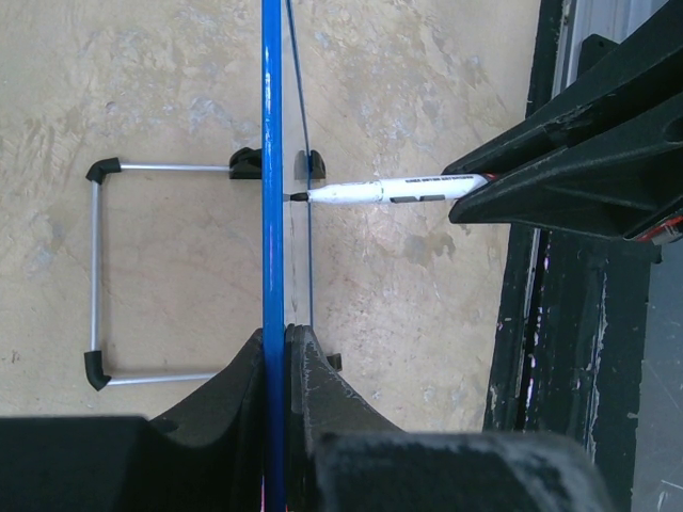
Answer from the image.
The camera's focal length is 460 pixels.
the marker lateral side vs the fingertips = right
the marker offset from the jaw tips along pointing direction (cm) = 6
